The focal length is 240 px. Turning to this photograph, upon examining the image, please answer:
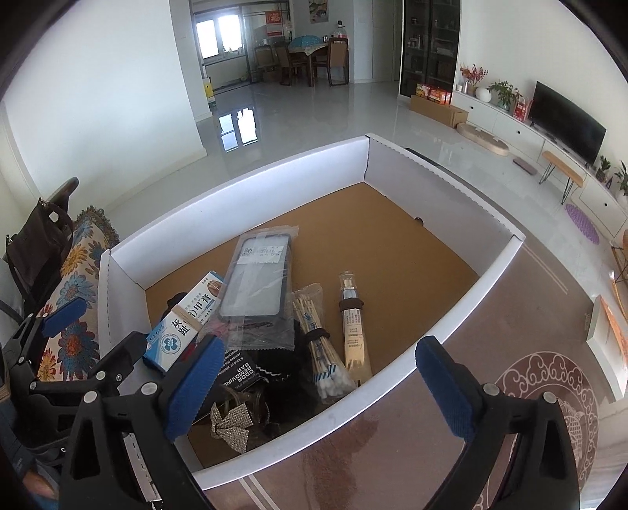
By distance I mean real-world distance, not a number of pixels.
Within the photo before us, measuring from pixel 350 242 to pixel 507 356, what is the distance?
0.278 meters

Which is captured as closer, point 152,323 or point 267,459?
point 267,459

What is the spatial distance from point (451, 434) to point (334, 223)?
0.333 meters

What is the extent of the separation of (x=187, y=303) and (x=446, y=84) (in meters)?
3.268

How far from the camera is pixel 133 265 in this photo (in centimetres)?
27.1

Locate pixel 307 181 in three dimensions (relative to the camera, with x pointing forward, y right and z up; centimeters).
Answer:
(36.4, -1.6, 14.0)

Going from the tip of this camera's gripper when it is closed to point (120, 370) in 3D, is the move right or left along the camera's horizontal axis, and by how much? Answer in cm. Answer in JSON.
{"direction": "left", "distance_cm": 11.6}

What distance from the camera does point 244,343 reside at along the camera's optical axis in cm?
20.6

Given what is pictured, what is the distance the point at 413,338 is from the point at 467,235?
166 mm

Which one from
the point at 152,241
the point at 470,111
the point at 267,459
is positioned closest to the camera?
the point at 267,459

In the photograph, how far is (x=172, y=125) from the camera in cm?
132.9

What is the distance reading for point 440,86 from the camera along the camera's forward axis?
6.609ft

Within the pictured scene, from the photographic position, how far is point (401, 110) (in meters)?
2.290

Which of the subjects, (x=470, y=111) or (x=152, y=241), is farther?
(x=470, y=111)

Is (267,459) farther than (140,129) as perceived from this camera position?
No

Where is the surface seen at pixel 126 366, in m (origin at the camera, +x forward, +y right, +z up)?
(0.103, -0.114, -0.058)

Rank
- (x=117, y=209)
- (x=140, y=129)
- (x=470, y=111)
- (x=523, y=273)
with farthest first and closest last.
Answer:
(x=470, y=111), (x=117, y=209), (x=140, y=129), (x=523, y=273)

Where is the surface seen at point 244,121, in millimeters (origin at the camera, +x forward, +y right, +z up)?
(2237, -805, 1640)

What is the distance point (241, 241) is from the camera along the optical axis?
0.343 meters

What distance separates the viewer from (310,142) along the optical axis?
1.794m

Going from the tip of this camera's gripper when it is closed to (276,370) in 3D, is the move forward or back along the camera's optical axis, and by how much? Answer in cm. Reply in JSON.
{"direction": "forward", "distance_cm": 7.3}

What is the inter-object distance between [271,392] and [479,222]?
317mm

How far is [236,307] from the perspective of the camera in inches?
9.35

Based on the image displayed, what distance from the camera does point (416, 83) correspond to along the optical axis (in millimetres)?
2198

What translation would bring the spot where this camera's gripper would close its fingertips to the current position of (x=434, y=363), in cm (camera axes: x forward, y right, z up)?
(-4.4, 4.6, -0.1)

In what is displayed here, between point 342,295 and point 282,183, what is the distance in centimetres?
18.7

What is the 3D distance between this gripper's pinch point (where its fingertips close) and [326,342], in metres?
0.110
